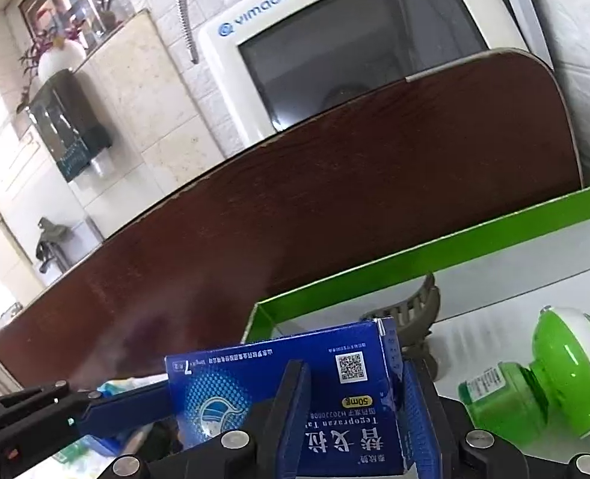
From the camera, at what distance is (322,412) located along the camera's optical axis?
113 mm

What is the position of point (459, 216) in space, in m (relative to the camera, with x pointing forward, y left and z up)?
(0.212, -0.101, 0.015)

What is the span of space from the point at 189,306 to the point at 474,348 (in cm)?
22.0

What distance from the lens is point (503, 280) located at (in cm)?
21.5

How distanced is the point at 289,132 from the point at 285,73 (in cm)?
6.1

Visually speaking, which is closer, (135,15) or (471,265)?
(471,265)

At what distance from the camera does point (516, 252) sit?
0.204 metres

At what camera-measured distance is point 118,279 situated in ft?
0.982

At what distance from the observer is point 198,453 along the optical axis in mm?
69

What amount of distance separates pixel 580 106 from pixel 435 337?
0.193 meters

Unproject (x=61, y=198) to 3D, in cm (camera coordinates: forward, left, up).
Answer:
(90.5, 67.3, 13.1)

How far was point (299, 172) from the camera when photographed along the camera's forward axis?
0.222 metres

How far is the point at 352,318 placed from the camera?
0.829ft

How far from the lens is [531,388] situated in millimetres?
126

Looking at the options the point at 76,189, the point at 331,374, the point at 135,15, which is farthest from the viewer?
the point at 76,189

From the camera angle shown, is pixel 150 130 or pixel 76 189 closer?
pixel 150 130

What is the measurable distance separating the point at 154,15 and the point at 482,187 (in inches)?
30.04

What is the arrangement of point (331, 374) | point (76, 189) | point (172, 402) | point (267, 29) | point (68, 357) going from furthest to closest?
1. point (76, 189)
2. point (68, 357)
3. point (267, 29)
4. point (172, 402)
5. point (331, 374)

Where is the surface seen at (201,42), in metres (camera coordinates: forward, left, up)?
(0.256, 0.078, 0.154)

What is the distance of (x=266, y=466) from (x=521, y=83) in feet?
0.701

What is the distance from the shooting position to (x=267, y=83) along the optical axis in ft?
0.808

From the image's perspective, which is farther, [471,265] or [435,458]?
[471,265]

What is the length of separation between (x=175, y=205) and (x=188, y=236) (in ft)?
0.082
